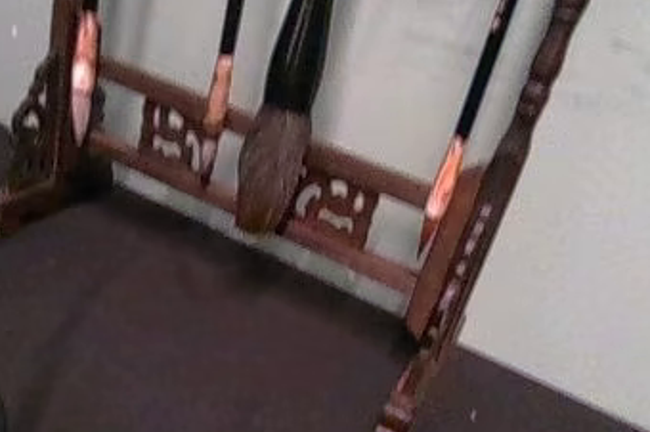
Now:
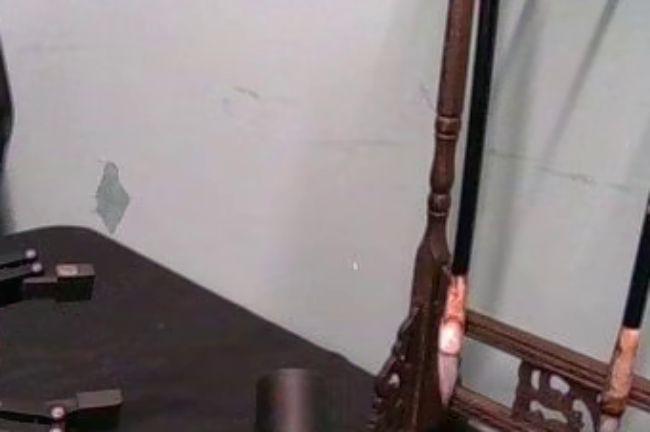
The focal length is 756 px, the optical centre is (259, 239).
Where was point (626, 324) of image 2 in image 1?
[222, 51]
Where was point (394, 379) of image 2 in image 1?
[33, 120]
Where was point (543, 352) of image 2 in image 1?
[161, 86]
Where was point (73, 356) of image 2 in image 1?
out of view
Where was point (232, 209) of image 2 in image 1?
out of view
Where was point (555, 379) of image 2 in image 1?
[172, 114]
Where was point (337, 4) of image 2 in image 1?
out of view
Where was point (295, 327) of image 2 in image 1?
out of view
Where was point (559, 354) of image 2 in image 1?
[173, 87]
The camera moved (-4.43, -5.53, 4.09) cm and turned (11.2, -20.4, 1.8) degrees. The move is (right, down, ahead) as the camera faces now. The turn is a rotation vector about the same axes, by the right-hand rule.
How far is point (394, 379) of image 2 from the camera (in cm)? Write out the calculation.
Match in image 1: (33, 120)
Lens distortion: small
Corrected for the turn = (33, 120) rotated by (-11.2, 20.4, -1.8) degrees = (309, 275)
Parallax in y = 275 - 379 = -104 px
Pixels from centre = 275 - 239 = 36 px
Depth = (focal length × move down - pixels from centre × move ahead) / parallax = (756 × (-5.53) - 36 × 4.09) / (-104) = (-4180.68 - 147.24) / (-104) = -4327.92 / (-104) = 41.6 cm
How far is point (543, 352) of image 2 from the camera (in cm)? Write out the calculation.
Match in image 1: (161, 86)
Lens distortion: small
Corrected for the turn = (161, 86) rotated by (-11.2, 20.4, -1.8) degrees = (431, 235)
Parallax in y = 235 - 352 = -117 px
Pixels from centre = 235 - 239 = -4 px
Depth = (focal length × move down - pixels from centre × move ahead) / parallax = (756 × (-5.53) - (-4) × 4.09) / (-117) = (-4180.68 - (-16.36)) / (-117) = -4164.32 / (-117) = 35.6 cm
